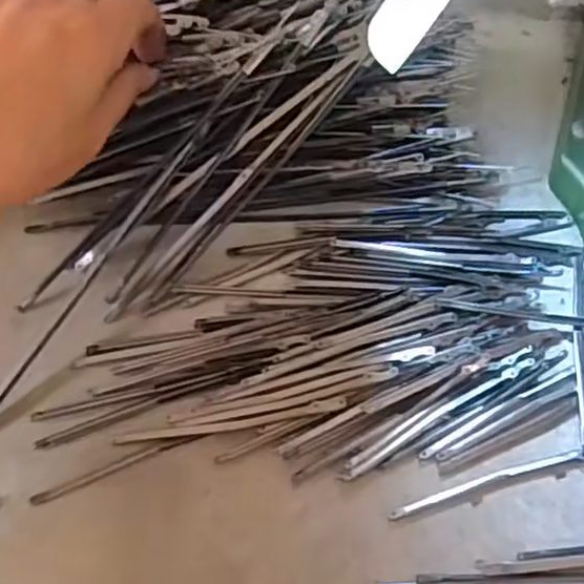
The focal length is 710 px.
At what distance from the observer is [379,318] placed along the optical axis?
0.312m

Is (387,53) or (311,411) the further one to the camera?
(311,411)

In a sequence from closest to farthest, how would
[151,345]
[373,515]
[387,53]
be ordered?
[387,53] → [373,515] → [151,345]

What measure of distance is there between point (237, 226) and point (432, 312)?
102 mm

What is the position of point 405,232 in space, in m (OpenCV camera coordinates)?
(0.056, -0.029, 0.342)

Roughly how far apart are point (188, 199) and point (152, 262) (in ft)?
0.112

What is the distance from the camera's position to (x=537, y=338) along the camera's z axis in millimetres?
315

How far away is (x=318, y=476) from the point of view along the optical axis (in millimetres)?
293

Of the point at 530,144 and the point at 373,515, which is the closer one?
the point at 373,515

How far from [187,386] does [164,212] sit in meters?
0.085

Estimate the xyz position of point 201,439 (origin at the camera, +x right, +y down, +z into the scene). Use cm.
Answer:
(-3.7, 6.2, 30.2)

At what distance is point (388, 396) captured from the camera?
0.300m

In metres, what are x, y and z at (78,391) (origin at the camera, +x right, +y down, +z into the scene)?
(-0.091, 0.043, 0.316)

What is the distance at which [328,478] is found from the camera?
0.958 ft

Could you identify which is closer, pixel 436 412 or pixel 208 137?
pixel 436 412

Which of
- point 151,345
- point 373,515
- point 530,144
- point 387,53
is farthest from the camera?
point 530,144

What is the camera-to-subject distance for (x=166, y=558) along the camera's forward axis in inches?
10.99

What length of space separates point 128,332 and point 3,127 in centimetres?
10.9

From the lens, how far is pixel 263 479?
0.294 meters

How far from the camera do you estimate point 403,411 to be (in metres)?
0.298

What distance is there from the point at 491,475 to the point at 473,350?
5.4 cm

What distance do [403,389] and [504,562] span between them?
79mm

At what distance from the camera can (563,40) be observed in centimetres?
41.1
